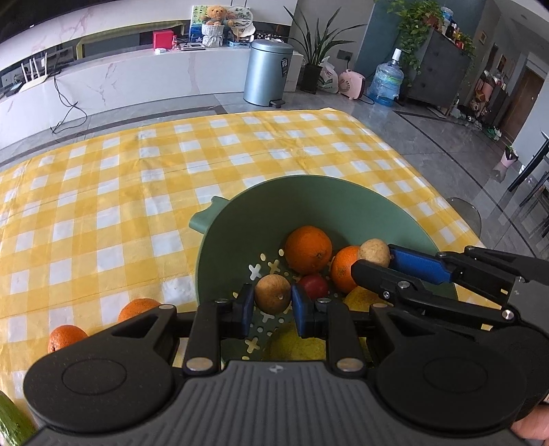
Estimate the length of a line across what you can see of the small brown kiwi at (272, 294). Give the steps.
True size ~ 2.4 cm
Opposite edges: (272, 274), (272, 314)
Size in pixels = 314 - 274 = 40 px
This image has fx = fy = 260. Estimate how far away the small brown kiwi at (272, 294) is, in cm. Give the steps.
Depth = focal length * true size / size in pixels = 260 * 2.4 / 40 = 15.6 cm
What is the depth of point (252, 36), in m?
1.376
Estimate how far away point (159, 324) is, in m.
0.079
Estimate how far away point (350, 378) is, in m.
0.055
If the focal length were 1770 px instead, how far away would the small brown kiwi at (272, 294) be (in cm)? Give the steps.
Depth = focal length * true size / size in pixels = 1770 * 2.4 / 40 = 106.2 cm
